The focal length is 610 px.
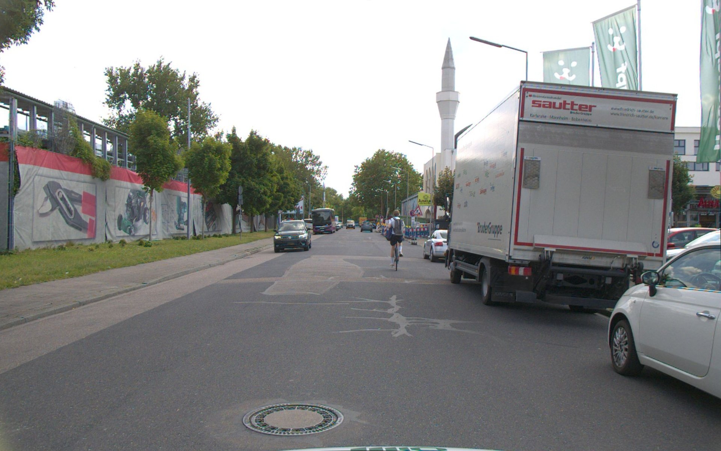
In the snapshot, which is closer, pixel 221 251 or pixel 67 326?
pixel 67 326

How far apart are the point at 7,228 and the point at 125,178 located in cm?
1159

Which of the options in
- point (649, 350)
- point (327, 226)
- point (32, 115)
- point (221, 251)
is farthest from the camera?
point (327, 226)

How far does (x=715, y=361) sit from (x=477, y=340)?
3.25 metres

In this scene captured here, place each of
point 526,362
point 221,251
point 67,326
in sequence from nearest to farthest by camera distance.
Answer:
point 526,362
point 67,326
point 221,251

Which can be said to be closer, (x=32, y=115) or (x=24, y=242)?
(x=24, y=242)

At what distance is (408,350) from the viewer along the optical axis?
23.7 ft

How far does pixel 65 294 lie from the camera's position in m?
13.6

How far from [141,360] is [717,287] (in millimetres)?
5772

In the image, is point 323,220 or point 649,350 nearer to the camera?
point 649,350

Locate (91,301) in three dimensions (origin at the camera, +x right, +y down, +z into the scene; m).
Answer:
(-5.80, 1.60, 12.80)

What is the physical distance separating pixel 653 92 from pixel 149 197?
1317 inches

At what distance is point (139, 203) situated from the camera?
1437 inches

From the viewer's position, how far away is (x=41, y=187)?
2496 cm

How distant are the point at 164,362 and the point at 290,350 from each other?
1409 millimetres

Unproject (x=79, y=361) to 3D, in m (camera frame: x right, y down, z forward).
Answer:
(-3.18, 1.47, 6.72)

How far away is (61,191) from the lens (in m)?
26.8

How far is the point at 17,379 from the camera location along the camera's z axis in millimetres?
6012

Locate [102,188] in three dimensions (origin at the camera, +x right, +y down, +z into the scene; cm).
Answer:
(-1355, -161, 3111)

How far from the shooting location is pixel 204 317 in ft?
32.1

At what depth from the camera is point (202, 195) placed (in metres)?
42.4

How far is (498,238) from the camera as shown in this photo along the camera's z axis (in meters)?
10.7

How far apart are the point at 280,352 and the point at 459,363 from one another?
6.64 ft
